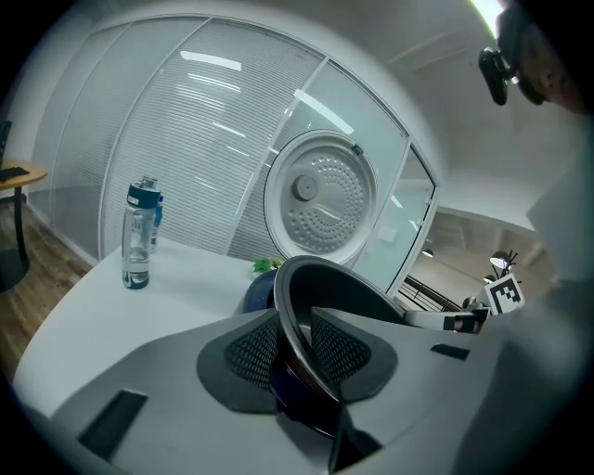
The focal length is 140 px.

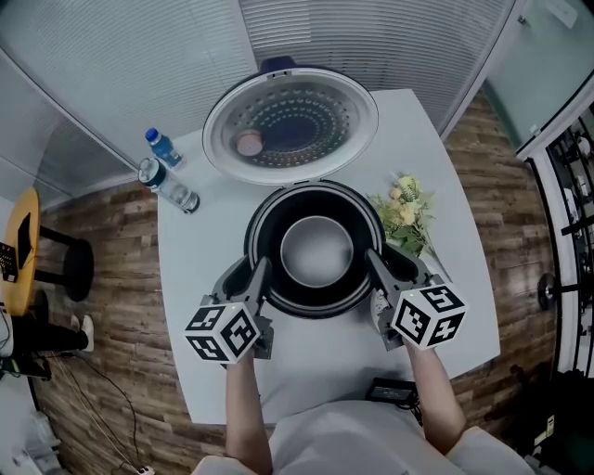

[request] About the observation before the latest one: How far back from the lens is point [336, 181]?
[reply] Point [336, 181] sits about 25.5 cm away.
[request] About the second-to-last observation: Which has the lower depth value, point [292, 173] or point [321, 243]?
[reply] Point [292, 173] is the nearer one.
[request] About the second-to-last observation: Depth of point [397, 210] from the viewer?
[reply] It's 135.9 cm away.
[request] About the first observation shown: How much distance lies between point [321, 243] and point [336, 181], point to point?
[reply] Best guess: 12.7 cm.
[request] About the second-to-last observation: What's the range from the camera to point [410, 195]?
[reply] Its depth is about 137.8 cm.
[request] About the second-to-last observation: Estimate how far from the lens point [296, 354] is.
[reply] Estimated at 8.5 cm.
